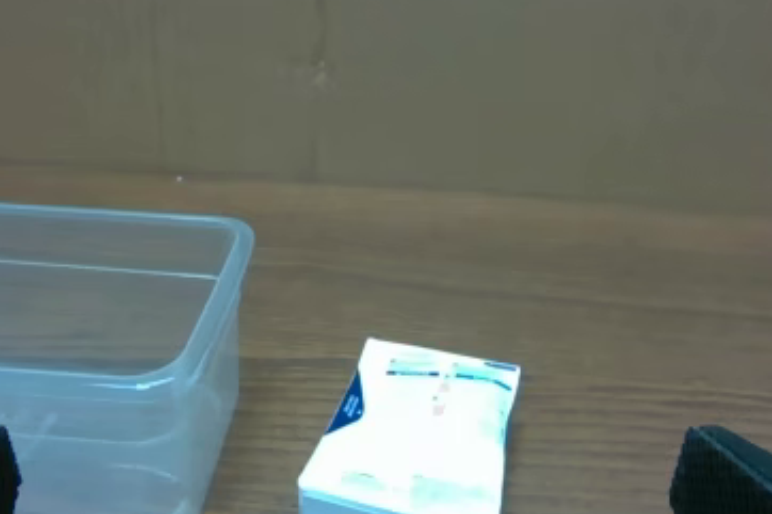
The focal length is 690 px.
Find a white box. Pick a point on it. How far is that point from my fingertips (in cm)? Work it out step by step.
Where the fingertips would meet: at (333, 464), depth ≈ 9.5 cm
White box: at (416, 451), depth ≈ 29.6 cm
Ahead = object depth - fingertip depth = 29.6 - 9.5 = 20.1 cm
Right of the fingertips ≈ 3.5 cm
Down from the fingertips ≈ 6.8 cm
Straight-line distance = √(ahead² + right² + down²) = √(20.1² + 3.5² + 6.8²) = 21.5 cm
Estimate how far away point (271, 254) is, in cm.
53.0
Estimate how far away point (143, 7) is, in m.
0.614
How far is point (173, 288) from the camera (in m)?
0.370
